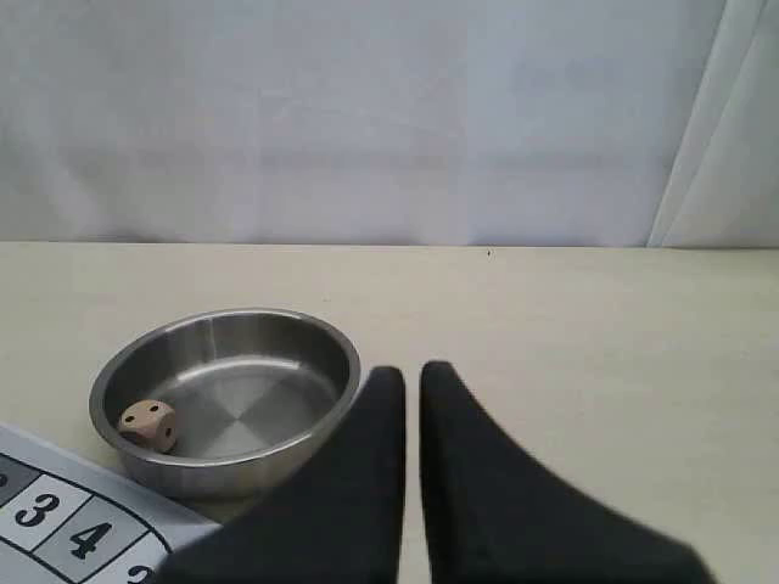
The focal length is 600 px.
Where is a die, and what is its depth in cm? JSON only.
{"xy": [147, 424], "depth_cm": 39.6}
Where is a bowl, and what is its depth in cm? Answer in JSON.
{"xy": [220, 476], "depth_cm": 35.7}
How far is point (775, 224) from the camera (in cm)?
72.3
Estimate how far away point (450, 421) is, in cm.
9.0
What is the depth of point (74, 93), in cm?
61.7
